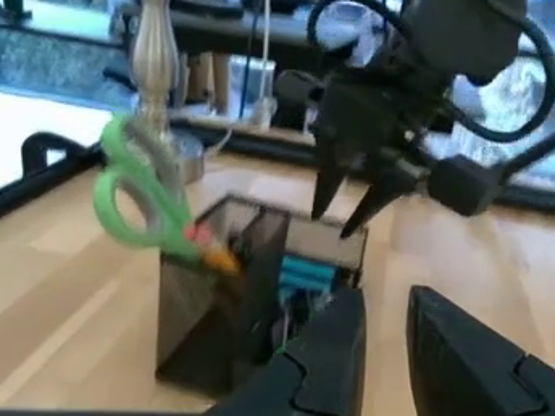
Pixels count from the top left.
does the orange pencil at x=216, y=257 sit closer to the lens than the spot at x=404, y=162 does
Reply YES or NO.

YES

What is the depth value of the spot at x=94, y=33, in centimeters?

approx. 218.3 centimeters

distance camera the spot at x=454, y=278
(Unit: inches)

approx. 20.6 inches

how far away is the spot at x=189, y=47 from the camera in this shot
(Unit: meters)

approx. 1.107 meters

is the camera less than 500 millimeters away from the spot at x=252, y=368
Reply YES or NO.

YES

